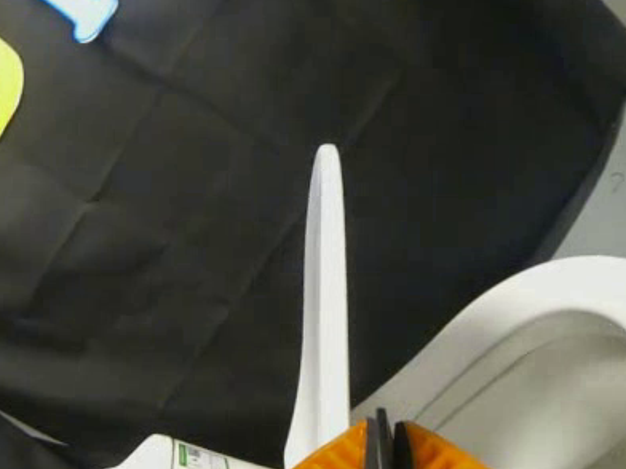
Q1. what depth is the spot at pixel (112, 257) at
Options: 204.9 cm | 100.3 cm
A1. 100.3 cm

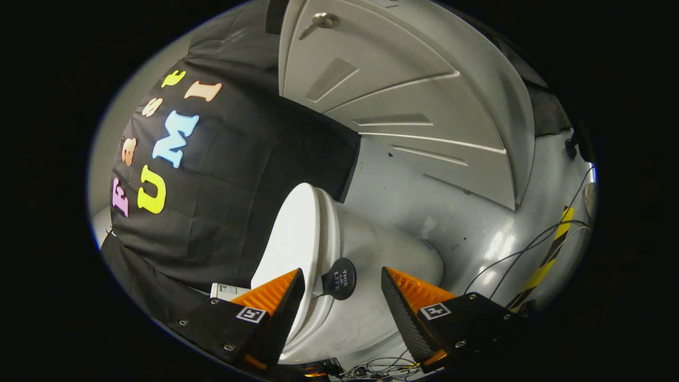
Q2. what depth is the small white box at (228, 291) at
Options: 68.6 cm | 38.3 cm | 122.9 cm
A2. 38.3 cm

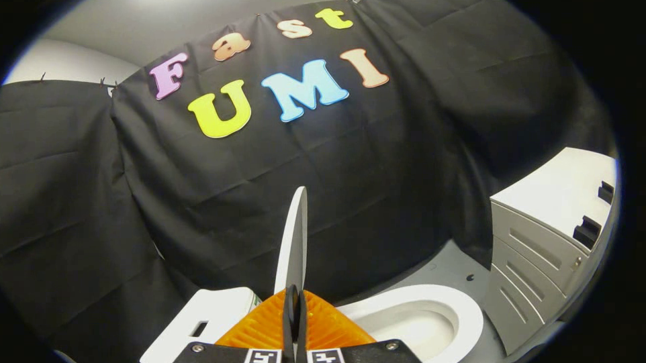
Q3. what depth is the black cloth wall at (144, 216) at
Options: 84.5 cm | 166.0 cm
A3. 84.5 cm

